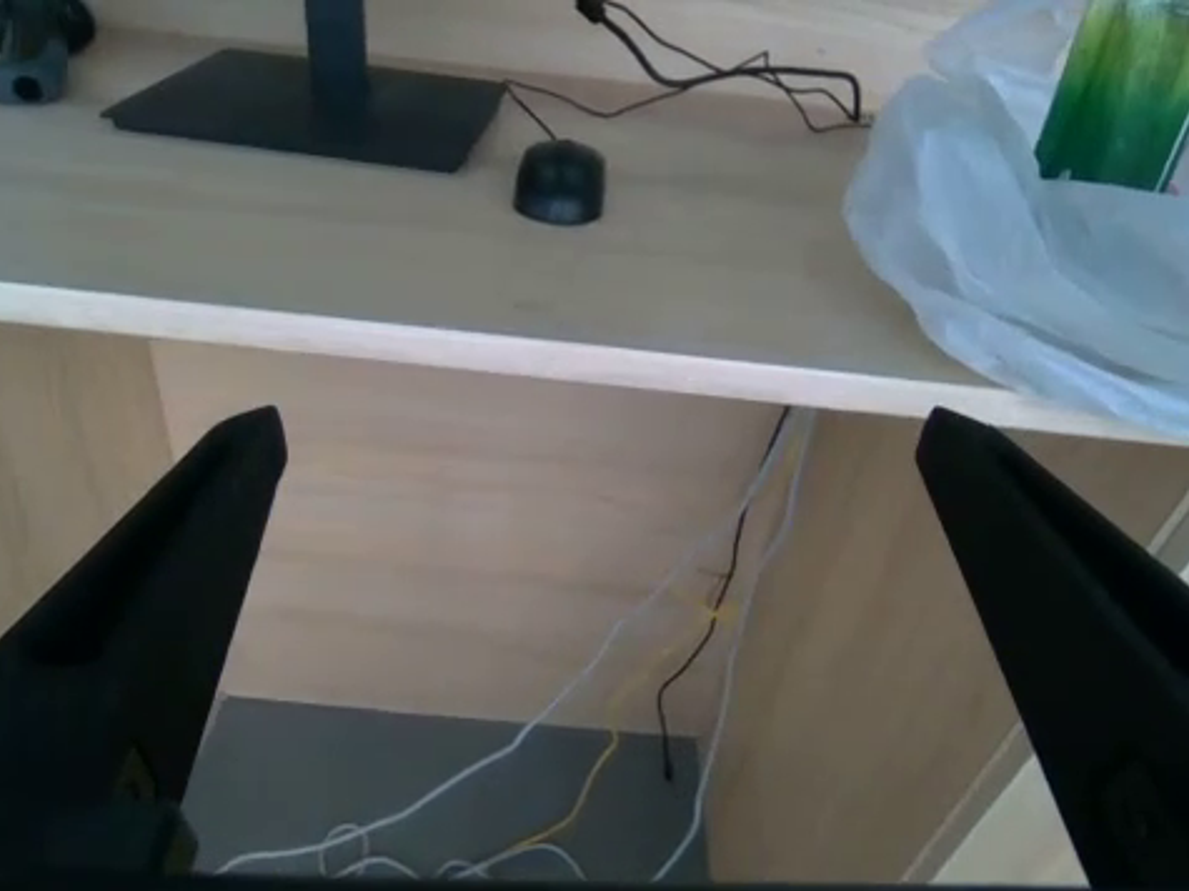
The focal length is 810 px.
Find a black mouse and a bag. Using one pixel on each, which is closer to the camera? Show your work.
Black mouse: at (556, 178), depth ≈ 42.1 cm
Bag: at (1140, 304), depth ≈ 28.5 cm
Depths: 28.5 < 42.1
Closer to the camera: bag
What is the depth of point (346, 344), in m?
0.338
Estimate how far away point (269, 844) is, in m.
1.049
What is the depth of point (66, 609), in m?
0.084
